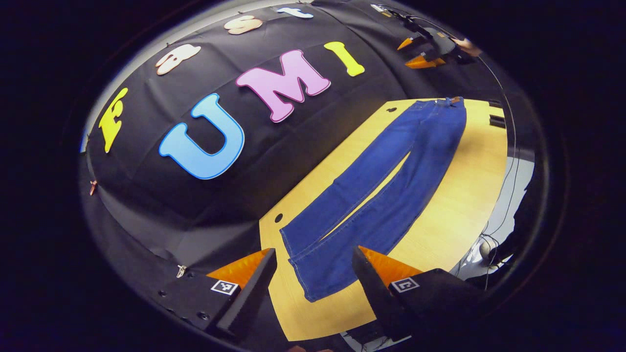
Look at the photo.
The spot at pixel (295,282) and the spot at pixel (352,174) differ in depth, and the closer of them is the spot at pixel (295,282).
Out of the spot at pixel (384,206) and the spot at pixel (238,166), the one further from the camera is the spot at pixel (238,166).
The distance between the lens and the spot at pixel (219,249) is 61.2 centimetres.
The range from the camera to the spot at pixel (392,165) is 49.3 centimetres.
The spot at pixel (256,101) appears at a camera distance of 53.5 centimetres.
